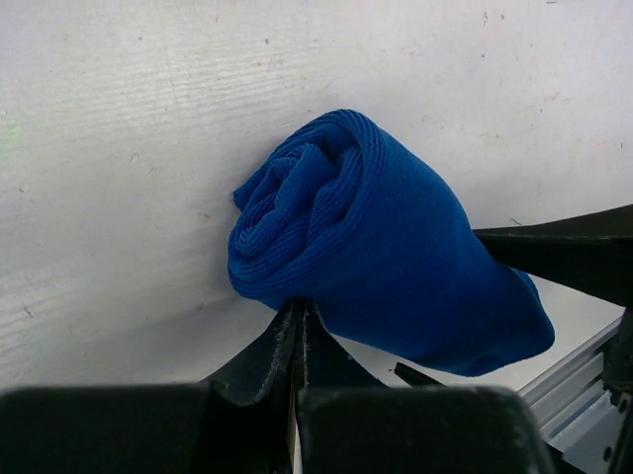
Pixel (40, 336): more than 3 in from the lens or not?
yes

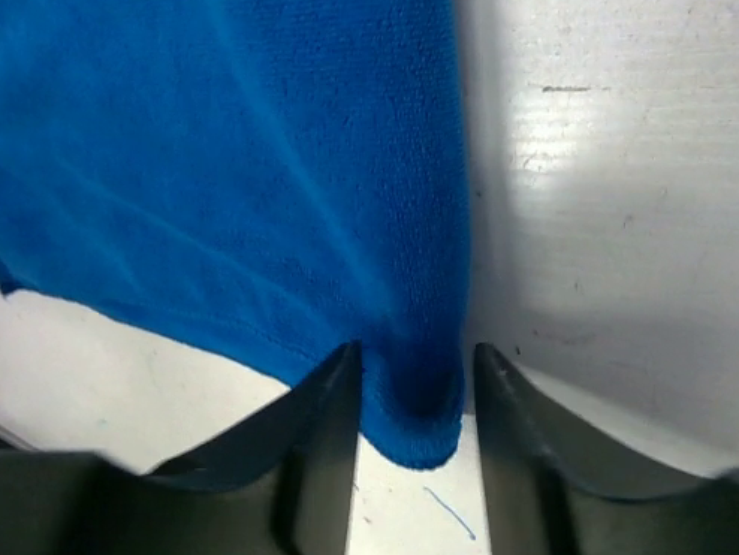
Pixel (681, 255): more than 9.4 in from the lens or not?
no

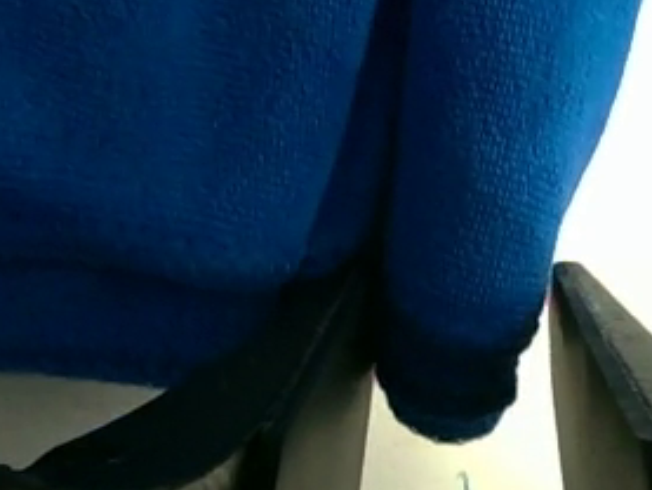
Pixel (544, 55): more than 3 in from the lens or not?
yes

